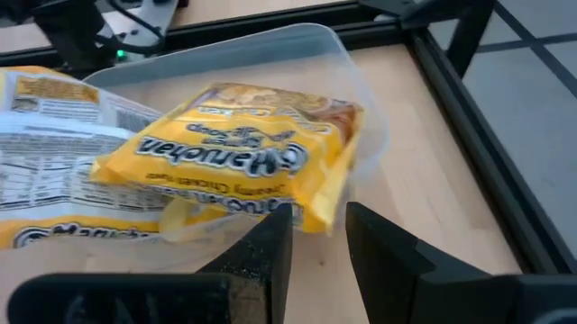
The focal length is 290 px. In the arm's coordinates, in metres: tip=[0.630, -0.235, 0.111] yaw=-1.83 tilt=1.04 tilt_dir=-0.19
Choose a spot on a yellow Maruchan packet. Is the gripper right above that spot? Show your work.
Yellow Maruchan packet: at (247, 151)
Going straight down, the gripper lands at: (323, 289)
Offset right in the image: about -0.032 m
Offset up in the image: about 0.039 m
Image right, in the arm's axes = (cos(yaw), sin(yaw)) = (cos(-1.83), sin(-1.83)) = (-0.256, -0.967)
Image up, in the arm's axes = (-sin(yaw), cos(yaw)) = (0.967, -0.256)
Move = offset right * image right + offset up * image up = -0.032 * (-0.256, -0.967) + 0.039 * (0.967, -0.256) = (0.046, 0.021) m
Target = tip + move = (0.630, -0.235) + (0.046, 0.021) = (0.676, -0.214) m
Length of the move = sqrt(0.046^2 + 0.021^2) = 0.051 m
Lined up (within 0.02 m)? 0.051 >= 0.02, so no
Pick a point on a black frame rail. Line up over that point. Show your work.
Black frame rail: at (363, 31)
Going straight down, the gripper lands at: (323, 289)
Offset right in the image: about 0.062 m
Offset up in the image: about 0.257 m
Image right, in the arm's axes = (cos(yaw), sin(yaw)) = (cos(-1.83), sin(-1.83)) = (-0.256, -0.967)
Image up, in the arm's axes = (-sin(yaw), cos(yaw)) = (0.967, -0.256)
Move = offset right * image right + offset up * image up = 0.062 * (-0.256, -0.967) + 0.257 * (0.967, -0.256) = (0.233, -0.126) m
Target = tip + move = (0.630, -0.235) + (0.233, -0.126) = (0.863, -0.361) m
Length of the move = sqrt(0.233^2 + (-0.126)^2) = 0.265 m
Lined up to begin with (within 0.02 m)? 0.265 >= 0.02, so no
